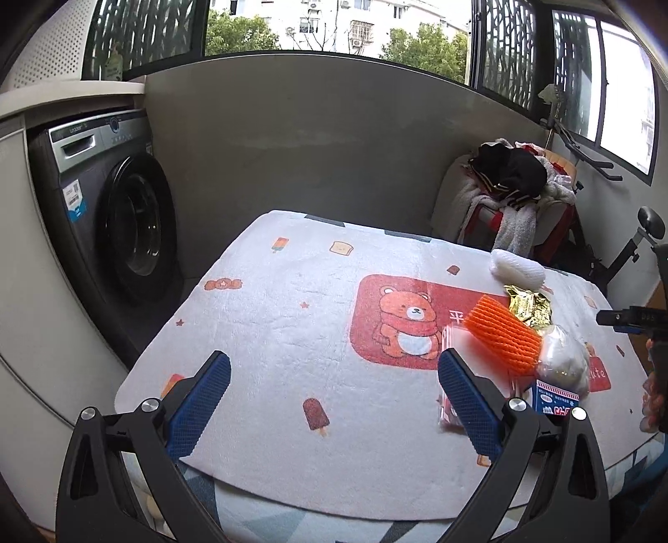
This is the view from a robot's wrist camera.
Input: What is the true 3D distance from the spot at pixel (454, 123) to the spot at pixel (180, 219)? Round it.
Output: about 136 centimetres
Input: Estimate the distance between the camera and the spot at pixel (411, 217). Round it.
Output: about 128 centimetres
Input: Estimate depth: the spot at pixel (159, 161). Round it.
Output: about 78 centimetres
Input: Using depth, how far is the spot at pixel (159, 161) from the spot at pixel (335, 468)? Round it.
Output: about 111 centimetres
